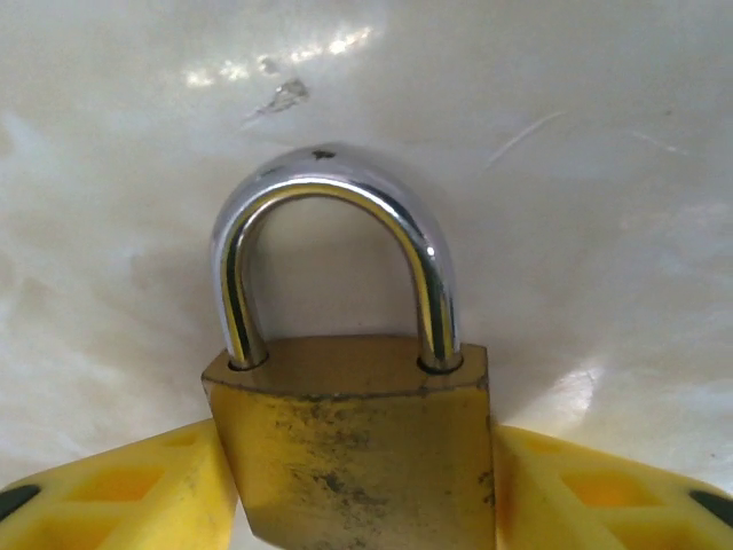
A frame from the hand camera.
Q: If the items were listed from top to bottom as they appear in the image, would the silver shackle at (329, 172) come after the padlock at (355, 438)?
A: no
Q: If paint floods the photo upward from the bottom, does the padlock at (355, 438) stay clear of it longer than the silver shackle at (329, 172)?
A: no
